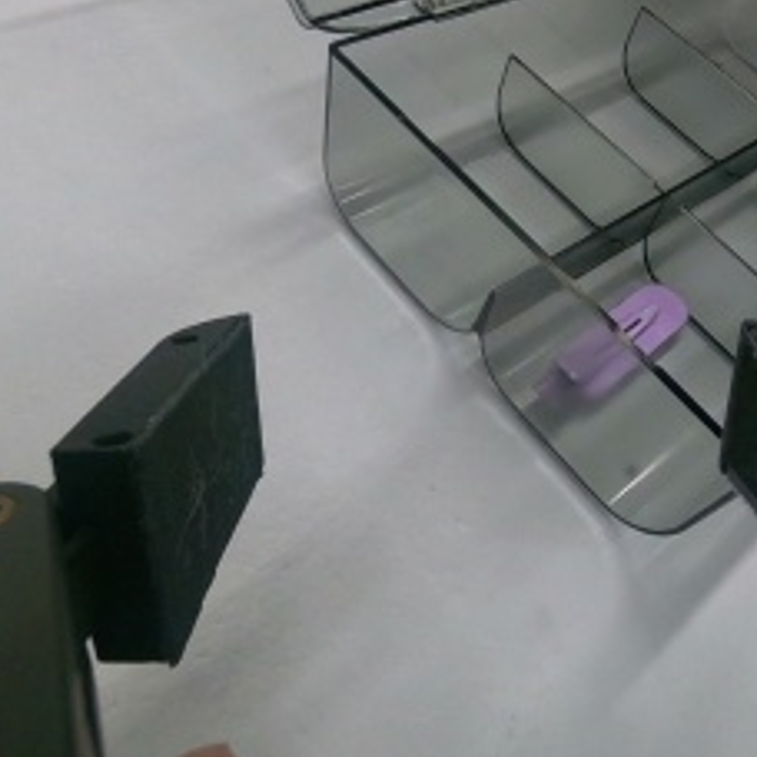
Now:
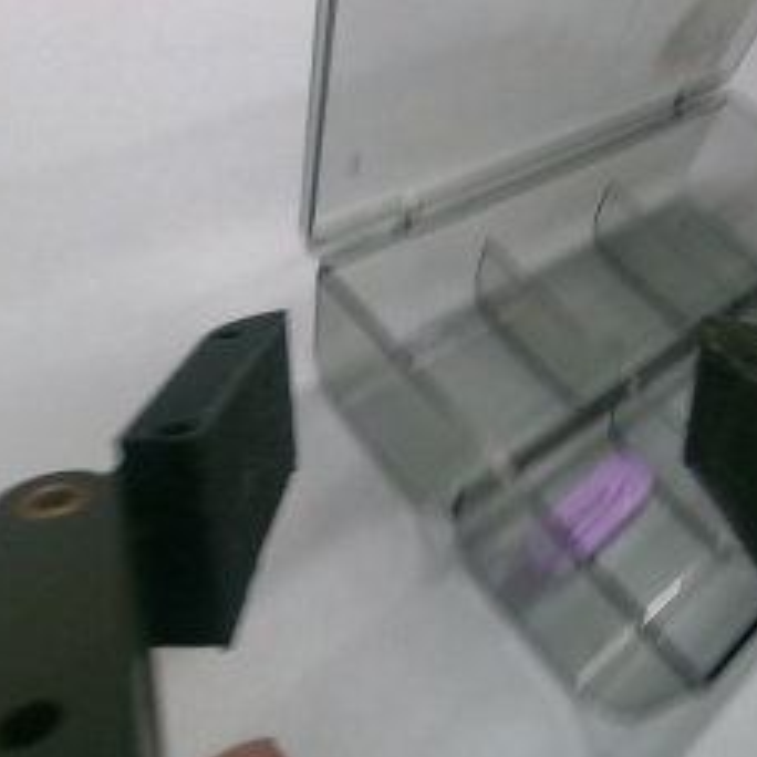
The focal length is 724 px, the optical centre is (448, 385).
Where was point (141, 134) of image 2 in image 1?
out of view
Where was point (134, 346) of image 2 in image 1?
[120, 147]
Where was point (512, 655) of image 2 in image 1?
[542, 478]
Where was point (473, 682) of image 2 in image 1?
[501, 502]
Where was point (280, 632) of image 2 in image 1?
[293, 445]
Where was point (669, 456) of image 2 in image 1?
[703, 290]
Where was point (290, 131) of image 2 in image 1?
out of view
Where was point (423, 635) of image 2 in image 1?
[447, 455]
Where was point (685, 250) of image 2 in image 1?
[719, 87]
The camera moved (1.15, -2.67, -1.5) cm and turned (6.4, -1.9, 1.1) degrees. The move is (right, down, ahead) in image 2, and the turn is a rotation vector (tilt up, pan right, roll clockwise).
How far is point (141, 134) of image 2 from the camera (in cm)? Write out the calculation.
In image 1: out of view, so can't triangulate
Depth by eye ≈ 25.4 cm
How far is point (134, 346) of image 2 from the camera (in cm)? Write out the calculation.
In image 1: (120, 147)
Lens distortion: small
Without the rotation = (120, 147) rotated by (-6.4, 1.9, -1.1) degrees = (154, 242)
Parallax in y = 242 - 346 = -104 px
Pixels from centre = 242 - 385 = -143 px
Depth = (focal length * move down - pixels from centre * move ahead) / parallax = (724 * (-2.67) - (-143) * (-1.5)) / (-104) = (-1933.08 - 214.5) / (-104) = -2147.58 / (-104) = 20.6 cm
